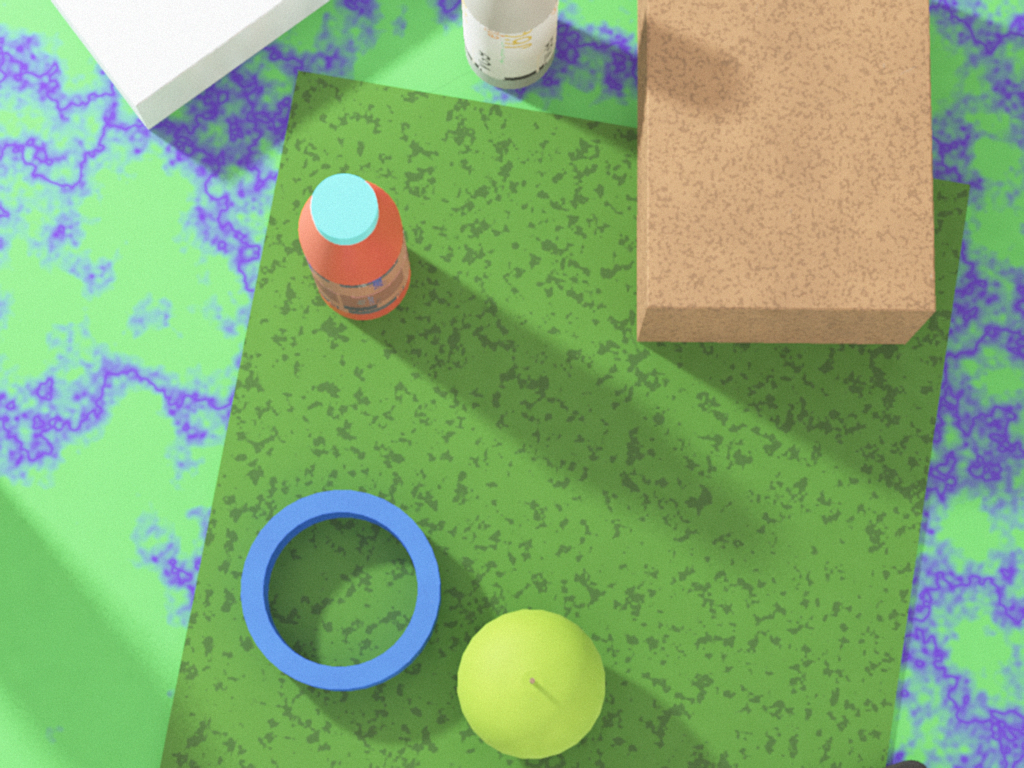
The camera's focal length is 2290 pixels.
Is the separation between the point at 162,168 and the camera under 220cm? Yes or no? Yes
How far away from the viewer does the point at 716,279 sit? The camera depth at the point at 716,279 is 108.2cm.
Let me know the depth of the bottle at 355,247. The bottle at 355,247 lies at roughly 104.9cm from the camera.
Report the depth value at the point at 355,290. In camera coordinates, the point at 355,290 has a depth of 109.5cm.
